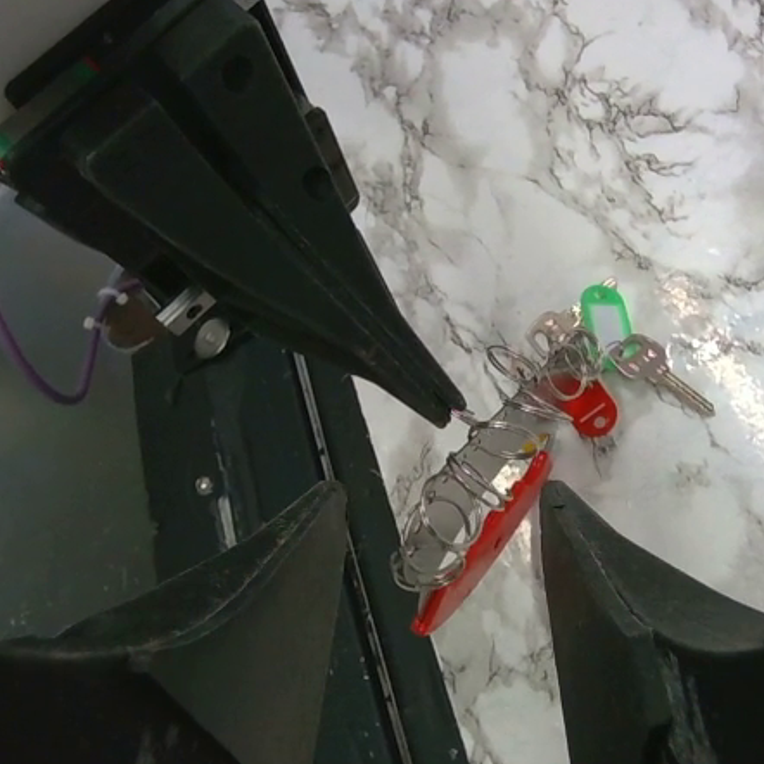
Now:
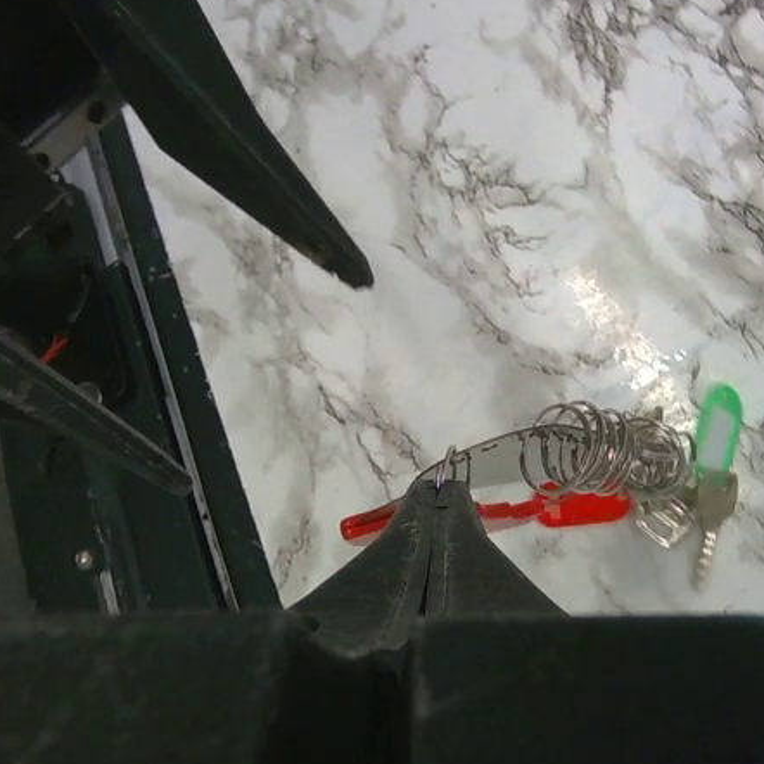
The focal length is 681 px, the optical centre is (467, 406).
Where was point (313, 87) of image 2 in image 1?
[448, 36]
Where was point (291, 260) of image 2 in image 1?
[420, 198]
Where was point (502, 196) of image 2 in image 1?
[644, 125]
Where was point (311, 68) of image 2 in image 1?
[447, 19]
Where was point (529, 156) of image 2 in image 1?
[675, 84]
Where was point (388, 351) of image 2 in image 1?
[519, 281]
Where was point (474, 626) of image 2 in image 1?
on the gripper
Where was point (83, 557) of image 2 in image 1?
[204, 483]
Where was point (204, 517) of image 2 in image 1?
[322, 452]
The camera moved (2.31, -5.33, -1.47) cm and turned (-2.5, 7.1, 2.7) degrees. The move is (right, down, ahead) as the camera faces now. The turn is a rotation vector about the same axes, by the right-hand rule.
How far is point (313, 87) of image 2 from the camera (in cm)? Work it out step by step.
In image 1: (448, 36)
Lens distortion: small
With the camera's turn undone = (448, 36) rotated by (2.5, -7.1, -2.7) degrees = (342, -5)
Shift in y = -5 − 87 = -92 px
Pixels from centre = -5 − 406 = -411 px
Depth = (focal length × move down − pixels from centre × move ahead) / shift = (681 × (-5.33) − (-411) × (-1.47)) / (-92) = (-3629.73 − 604.17) / (-92) = -4233.9 / (-92) = 46.0 cm
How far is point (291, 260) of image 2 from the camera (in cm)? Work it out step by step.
In image 1: (420, 198)
Lens distortion: small
With the camera's turn undone = (420, 198) rotated by (2.5, -7.1, -2.7) degrees = (322, 166)
Shift in y = 166 − 260 = -94 px
Pixels from centre = 166 − 406 = -240 px
Depth = (focal length × move down − pixels from centre × move ahead) / shift = (681 × (-5.33) − (-240) × (-1.47)) / (-94) = (-3629.73 − 352.8) / (-94) = -3982.53 / (-94) = 42.4 cm
